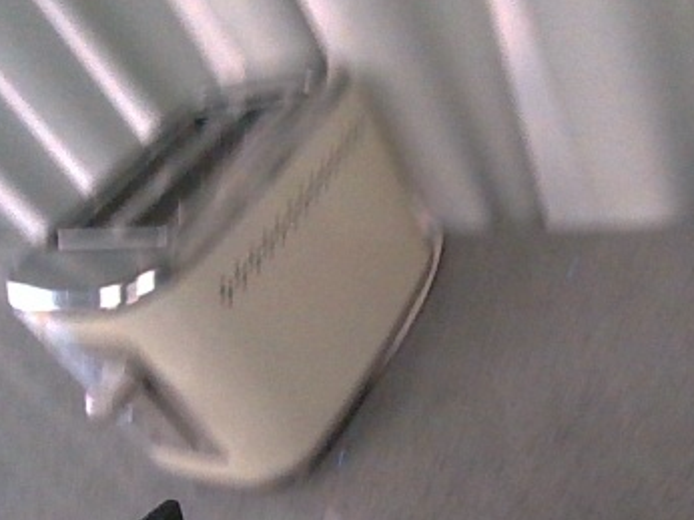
[request] Estimate the camera's range to the spot at (53, 426).
[reply] 0.670 m
[request] What is the range offset of the spot at (370, 117) behind the spot at (684, 296)?
[reply] 0.086 m
[request] Say whether the spot at (566, 243) is located less than 0.42 m from the camera that shot this. Write 1 for yes and 0 for no.
[reply] 0
